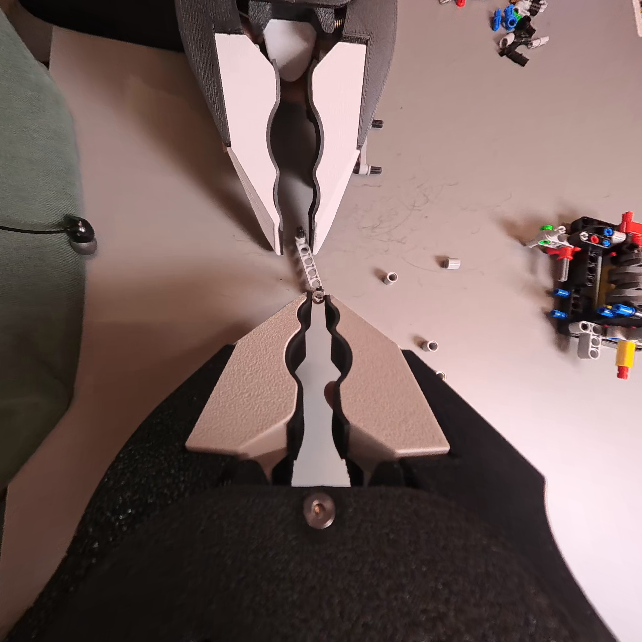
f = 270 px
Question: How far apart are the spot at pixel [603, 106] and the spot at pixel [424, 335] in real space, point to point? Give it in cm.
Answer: About 25.8 centimeters.

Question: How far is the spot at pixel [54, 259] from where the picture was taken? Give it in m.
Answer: About 0.160 meters.

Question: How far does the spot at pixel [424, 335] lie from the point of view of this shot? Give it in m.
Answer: About 0.185 meters.

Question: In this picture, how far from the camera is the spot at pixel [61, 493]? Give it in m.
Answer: About 0.154 meters.

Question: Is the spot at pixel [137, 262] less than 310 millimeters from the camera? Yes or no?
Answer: Yes.

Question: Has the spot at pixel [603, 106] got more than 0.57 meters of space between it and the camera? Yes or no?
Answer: No.

